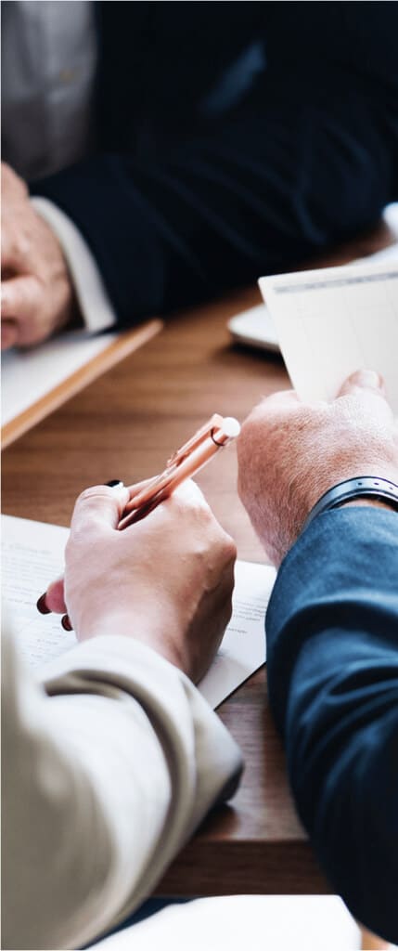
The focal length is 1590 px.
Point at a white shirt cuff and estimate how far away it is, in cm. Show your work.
Location: (79, 267)
Opposite edges: (46, 198), (108, 327)
Apparent span = √((108 - 46)² + (327 - 198)²) = 143 px
Physical span ≈ 9.5 cm
Distance from the camera = focal length · physical span / apparent span = 1590 · 9.5 / 143 = 105.6 cm
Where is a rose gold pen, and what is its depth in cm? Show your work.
Location: (172, 475)
Opposite edges: (43, 612), (231, 417)
Apparent span = √((231 - 43)² + (612 - 417)²) = 271 px
Physical span ≈ 12.2 cm
Distance from the camera = focal length · physical span / apparent span = 1590 · 12.2 / 271 = 71.6 cm
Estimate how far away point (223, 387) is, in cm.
93.7
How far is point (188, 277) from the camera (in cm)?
106.9
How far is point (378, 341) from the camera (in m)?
0.84
